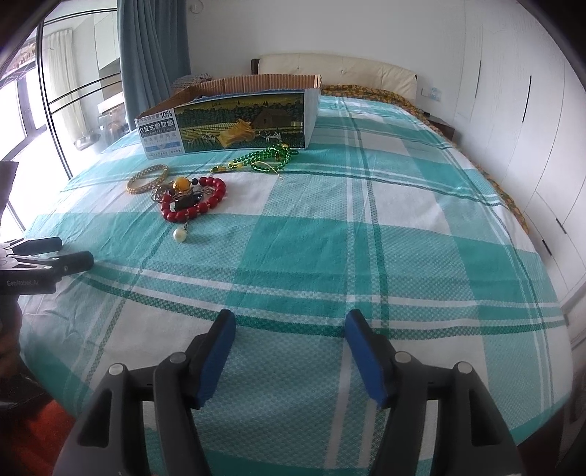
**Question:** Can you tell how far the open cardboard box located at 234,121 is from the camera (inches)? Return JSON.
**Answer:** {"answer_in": 10.1}

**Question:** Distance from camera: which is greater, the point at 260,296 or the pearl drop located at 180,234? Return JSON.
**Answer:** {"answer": "pearl drop located at 180,234"}

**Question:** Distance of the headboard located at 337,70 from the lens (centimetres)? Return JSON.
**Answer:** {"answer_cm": 162.5}

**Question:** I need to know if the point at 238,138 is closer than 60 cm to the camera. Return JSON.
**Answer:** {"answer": true}

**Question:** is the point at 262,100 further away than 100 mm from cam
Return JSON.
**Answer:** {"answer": true}

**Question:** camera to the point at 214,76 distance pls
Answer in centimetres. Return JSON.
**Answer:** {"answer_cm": 189.4}

